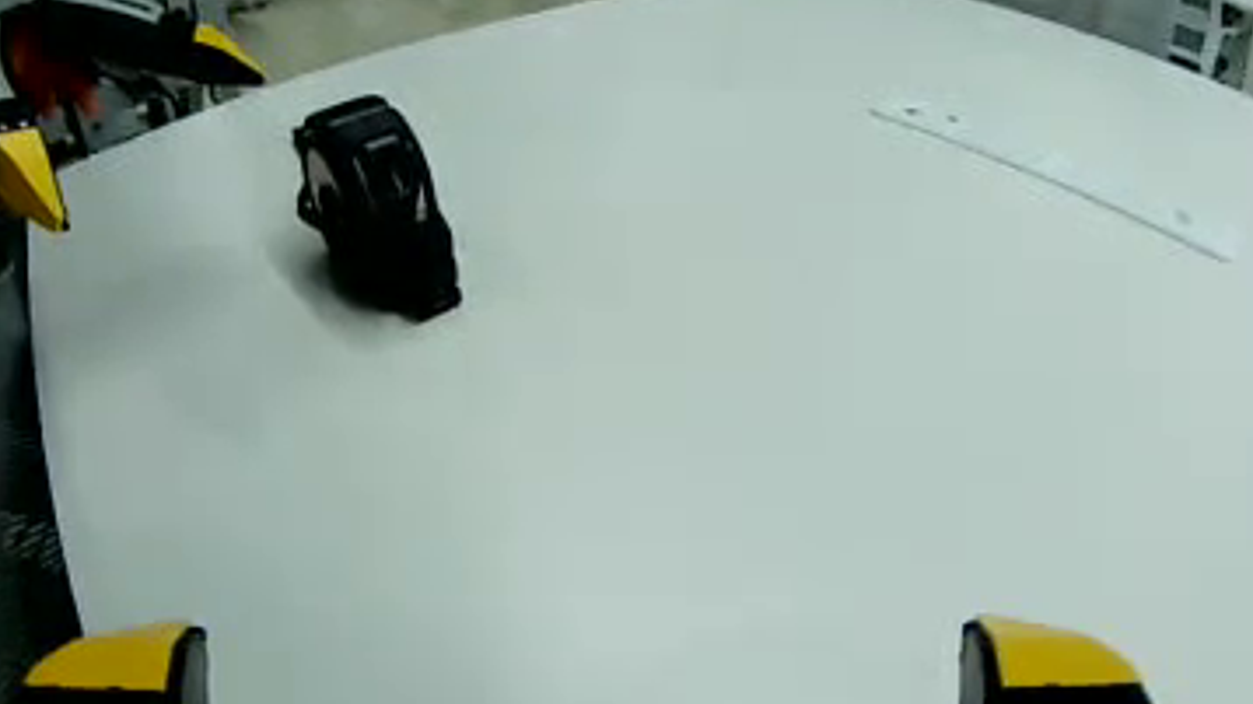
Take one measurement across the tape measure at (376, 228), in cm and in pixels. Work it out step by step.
Real size ≈ 10.3 cm
Endpoints: (335, 105), (405, 314)
Size in pixels = √((405 − 335)² + (314 − 105)²) = 220 px
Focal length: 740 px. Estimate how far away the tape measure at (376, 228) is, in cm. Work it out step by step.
Depth = focal length × real size / size in pixels = 740 × 10.3 / 220 = 34.6 cm
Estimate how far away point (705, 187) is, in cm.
43.4
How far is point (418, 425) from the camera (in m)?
0.278
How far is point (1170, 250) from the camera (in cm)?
36.4
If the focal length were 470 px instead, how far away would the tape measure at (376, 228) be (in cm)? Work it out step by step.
Depth = focal length × real size / size in pixels = 470 × 10.3 / 220 = 22.0 cm
